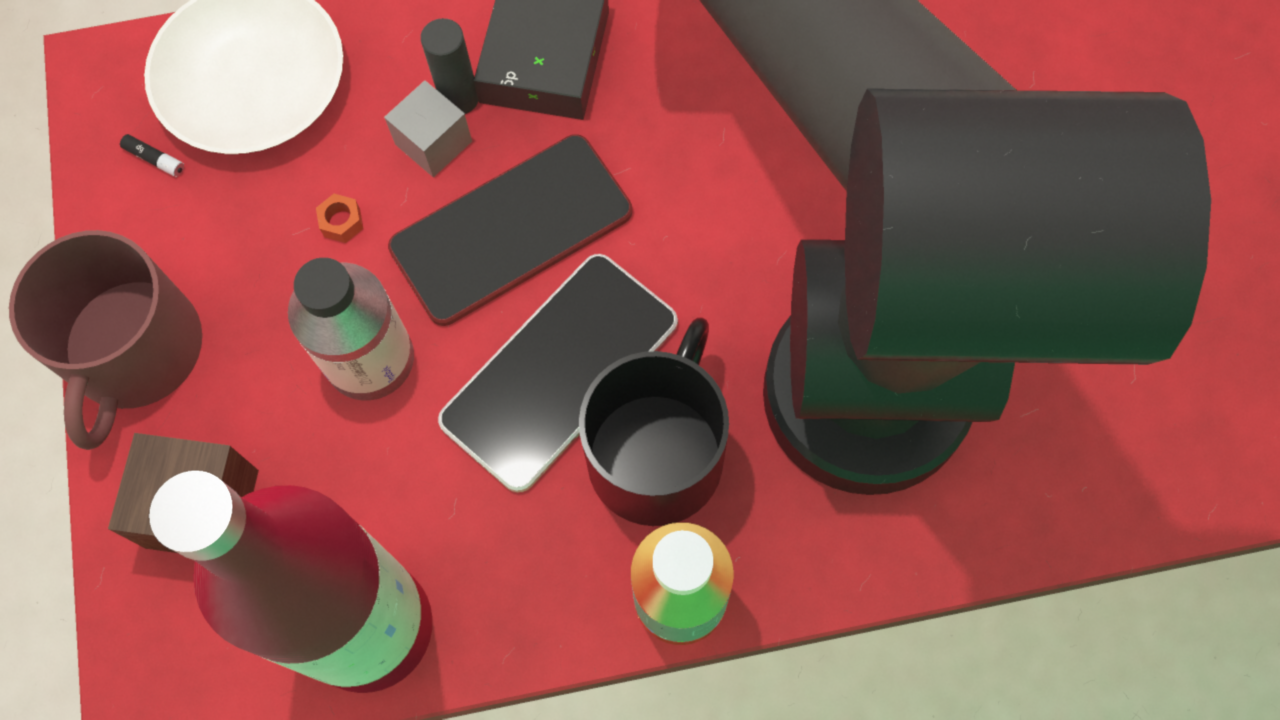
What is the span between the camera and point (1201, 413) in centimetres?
79.6

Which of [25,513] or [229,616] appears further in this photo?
[25,513]

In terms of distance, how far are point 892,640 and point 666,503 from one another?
1.016 meters

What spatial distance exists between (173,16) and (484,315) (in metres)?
0.295

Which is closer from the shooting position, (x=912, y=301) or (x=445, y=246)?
(x=912, y=301)

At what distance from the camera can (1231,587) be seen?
167.0 centimetres

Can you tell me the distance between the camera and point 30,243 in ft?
6.102

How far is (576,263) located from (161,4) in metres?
1.421

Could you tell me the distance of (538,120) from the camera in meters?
0.871

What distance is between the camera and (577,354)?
0.807m

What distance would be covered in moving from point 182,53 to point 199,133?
0.064 m

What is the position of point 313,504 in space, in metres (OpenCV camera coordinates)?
(-0.144, 0.064, 0.580)

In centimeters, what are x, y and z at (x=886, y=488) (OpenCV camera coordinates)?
(14.4, 7.5, 76.6)

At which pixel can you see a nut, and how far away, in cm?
[335,207], 84.4 cm

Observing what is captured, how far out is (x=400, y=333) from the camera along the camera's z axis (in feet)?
2.544

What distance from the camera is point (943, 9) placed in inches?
35.18

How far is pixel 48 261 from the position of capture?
0.771 m

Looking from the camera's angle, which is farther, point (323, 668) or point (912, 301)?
point (323, 668)
